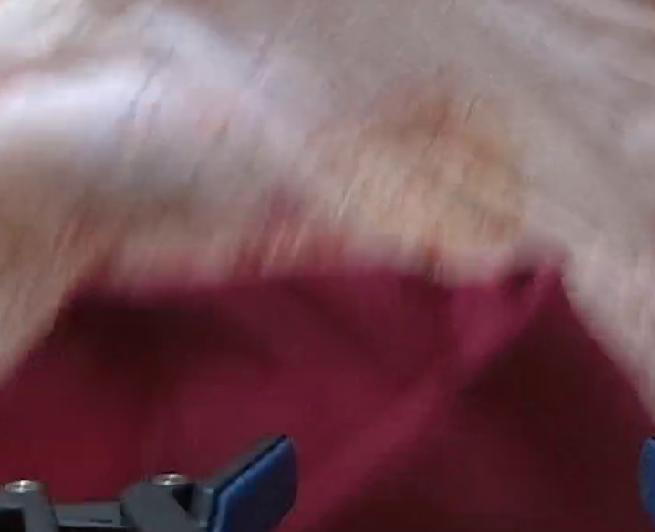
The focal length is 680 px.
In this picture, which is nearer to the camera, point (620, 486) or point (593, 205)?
point (620, 486)

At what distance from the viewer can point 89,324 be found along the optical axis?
240 millimetres

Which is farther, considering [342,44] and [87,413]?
[342,44]

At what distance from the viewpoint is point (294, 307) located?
254 millimetres

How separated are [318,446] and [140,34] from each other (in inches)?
9.22

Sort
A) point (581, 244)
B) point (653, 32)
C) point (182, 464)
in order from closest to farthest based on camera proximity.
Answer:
point (182, 464)
point (581, 244)
point (653, 32)

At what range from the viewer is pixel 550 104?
1.273 ft

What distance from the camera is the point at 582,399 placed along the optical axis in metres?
0.250

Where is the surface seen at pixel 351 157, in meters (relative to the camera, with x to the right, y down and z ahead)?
(0.011, -0.051, 0.326)

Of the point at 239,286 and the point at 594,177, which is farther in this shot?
the point at 594,177

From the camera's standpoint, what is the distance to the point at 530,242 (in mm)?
323

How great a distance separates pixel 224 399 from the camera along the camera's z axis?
0.231 metres

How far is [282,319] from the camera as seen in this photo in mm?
251

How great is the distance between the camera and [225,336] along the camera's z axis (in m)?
0.244

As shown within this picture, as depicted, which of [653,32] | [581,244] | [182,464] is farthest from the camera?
[653,32]

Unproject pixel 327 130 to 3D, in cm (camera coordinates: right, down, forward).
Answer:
(-0.1, -6.5, 33.2)

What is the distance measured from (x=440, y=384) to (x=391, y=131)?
5.99 inches

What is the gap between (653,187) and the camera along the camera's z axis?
369mm

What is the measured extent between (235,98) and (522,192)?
15.1 centimetres

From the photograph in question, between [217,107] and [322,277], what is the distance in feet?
0.343

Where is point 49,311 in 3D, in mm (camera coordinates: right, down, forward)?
(-102, 16, 238)

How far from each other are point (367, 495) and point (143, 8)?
282 mm

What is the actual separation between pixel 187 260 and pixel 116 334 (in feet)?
0.133
